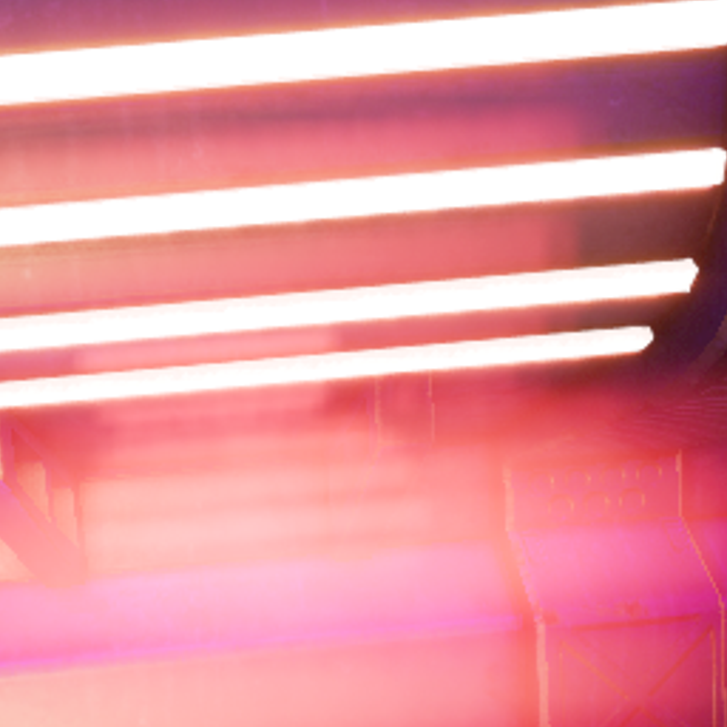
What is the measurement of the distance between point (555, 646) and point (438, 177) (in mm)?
1257

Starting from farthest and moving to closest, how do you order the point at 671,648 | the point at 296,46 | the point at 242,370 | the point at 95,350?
1. the point at 671,648
2. the point at 242,370
3. the point at 95,350
4. the point at 296,46

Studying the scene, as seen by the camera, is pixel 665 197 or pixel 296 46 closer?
pixel 296 46

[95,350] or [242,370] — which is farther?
[242,370]

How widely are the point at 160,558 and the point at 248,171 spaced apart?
1.26 m

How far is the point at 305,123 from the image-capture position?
3.65ft

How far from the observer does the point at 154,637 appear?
198 centimetres

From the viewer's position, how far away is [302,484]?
2.15 meters

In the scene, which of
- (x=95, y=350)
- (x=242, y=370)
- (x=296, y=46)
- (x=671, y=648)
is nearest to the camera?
(x=296, y=46)

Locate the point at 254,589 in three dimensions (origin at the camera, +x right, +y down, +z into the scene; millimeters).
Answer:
(-267, 535, 2090)

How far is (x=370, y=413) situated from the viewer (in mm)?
1471

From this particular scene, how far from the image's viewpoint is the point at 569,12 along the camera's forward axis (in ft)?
3.72

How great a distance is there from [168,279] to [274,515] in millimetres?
1109

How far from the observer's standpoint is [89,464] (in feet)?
6.41

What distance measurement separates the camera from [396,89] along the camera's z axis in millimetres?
1126

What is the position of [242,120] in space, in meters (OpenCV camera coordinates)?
(-0.15, -0.29, 1.10)

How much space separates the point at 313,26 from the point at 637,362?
0.73 meters

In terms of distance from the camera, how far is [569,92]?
117 centimetres

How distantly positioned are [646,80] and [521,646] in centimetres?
134

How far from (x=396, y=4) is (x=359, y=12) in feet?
0.15

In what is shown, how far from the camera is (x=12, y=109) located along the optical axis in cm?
104

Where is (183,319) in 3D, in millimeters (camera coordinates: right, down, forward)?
(-239, -55, 1159)
